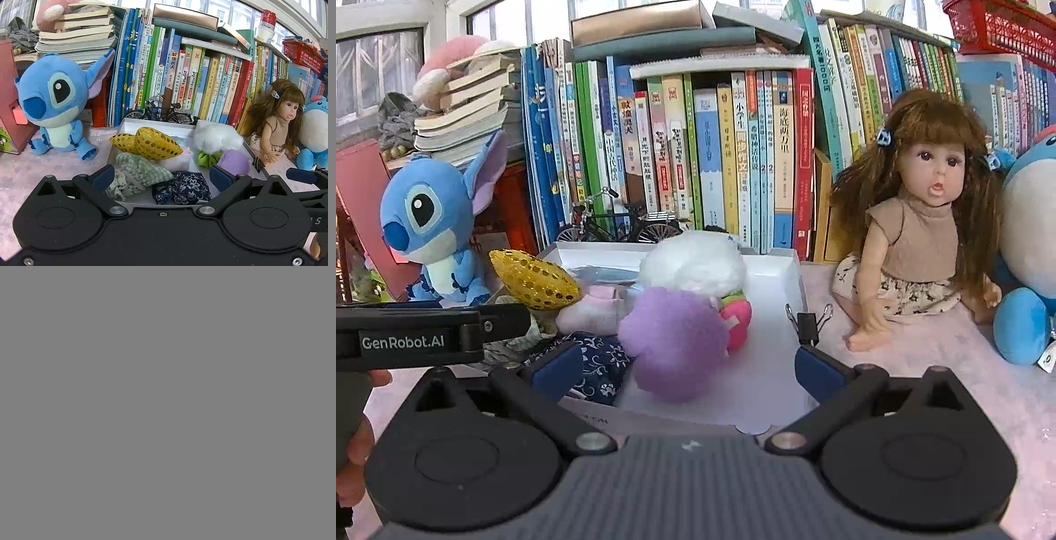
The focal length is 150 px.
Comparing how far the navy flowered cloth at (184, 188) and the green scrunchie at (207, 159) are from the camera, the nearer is the navy flowered cloth.
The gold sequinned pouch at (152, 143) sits twenty centimetres from the camera.
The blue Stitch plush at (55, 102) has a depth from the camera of eighteen centimetres.
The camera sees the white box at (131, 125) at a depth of thirty-six centimetres.
